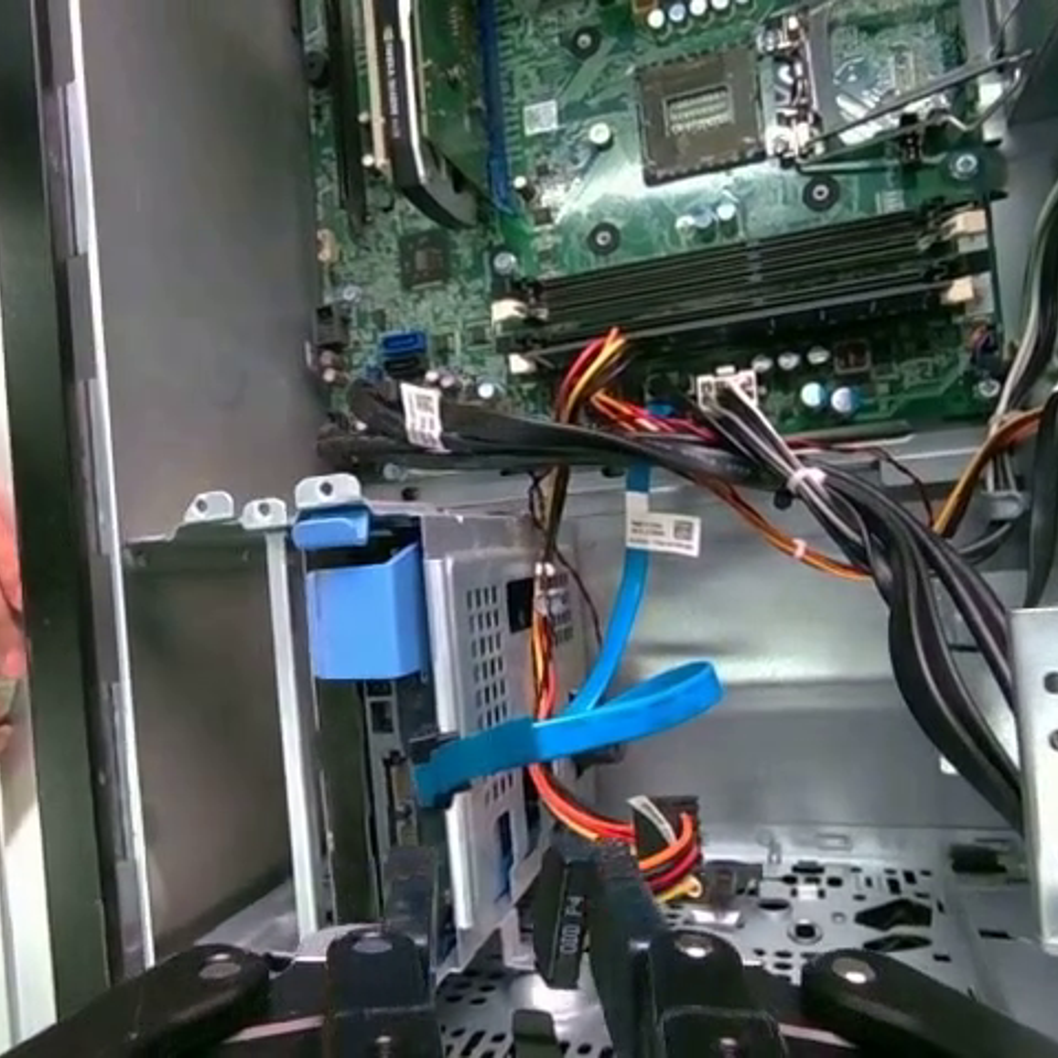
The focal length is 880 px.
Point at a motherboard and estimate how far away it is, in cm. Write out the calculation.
Position in the image: (750, 186)
Edge pixels: (318, 216), (986, 216)
Apparent size = 986 − 318 = 668 px
True size ≈ 24.4 cm
Distance from the camera = focal length × true size ÷ apparent size = 880 × 24.4 ÷ 668 = 32.1 cm
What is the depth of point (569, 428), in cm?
25.5
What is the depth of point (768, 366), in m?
0.293
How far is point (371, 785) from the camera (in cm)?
20.9
